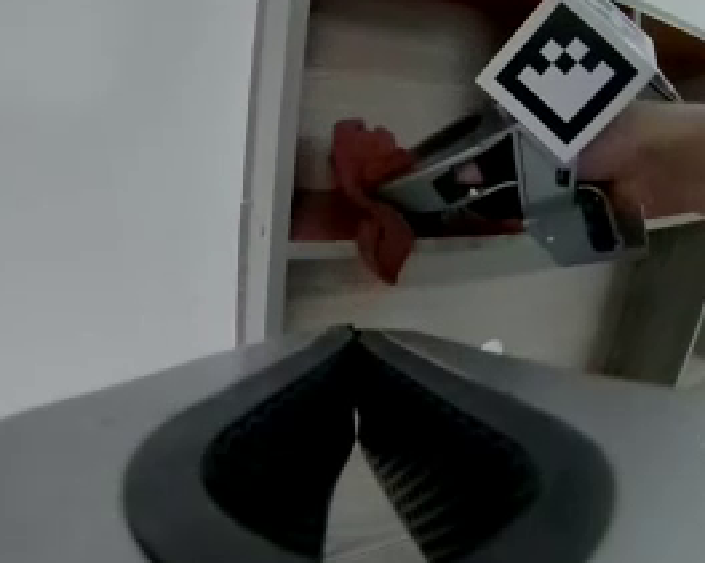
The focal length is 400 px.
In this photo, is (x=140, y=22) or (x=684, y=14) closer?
(x=140, y=22)

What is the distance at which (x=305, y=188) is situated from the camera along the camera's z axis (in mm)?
364

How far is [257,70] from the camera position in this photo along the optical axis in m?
0.29

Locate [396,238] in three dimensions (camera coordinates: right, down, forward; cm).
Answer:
(3.0, -2.8, 27.2)

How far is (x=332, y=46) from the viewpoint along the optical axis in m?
0.31

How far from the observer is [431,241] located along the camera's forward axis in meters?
0.28

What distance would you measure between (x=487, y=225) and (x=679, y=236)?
0.45 m

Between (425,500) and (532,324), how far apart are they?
1.703 ft

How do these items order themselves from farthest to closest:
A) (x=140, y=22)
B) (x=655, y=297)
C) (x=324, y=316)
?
1. (x=655, y=297)
2. (x=324, y=316)
3. (x=140, y=22)

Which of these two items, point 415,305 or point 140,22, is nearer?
point 140,22

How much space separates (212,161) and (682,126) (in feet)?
1.12

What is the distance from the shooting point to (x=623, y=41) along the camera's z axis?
14.2cm

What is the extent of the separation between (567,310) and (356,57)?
19.00 inches

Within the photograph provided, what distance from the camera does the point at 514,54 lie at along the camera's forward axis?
0.542 feet

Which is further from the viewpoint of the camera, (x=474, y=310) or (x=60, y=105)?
(x=474, y=310)

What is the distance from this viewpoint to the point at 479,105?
1.264ft

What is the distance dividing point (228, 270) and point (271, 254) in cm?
15.2

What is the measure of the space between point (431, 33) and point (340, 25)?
0.315 feet

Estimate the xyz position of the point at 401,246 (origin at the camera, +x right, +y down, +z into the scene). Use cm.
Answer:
(3.3, -2.2, 27.3)

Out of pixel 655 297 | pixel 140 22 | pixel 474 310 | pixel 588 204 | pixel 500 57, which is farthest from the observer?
pixel 655 297

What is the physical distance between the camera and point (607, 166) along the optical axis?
201mm

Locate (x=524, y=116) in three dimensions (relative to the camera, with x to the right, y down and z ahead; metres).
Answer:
(0.087, -0.077, 0.180)

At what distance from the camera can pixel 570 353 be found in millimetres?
636
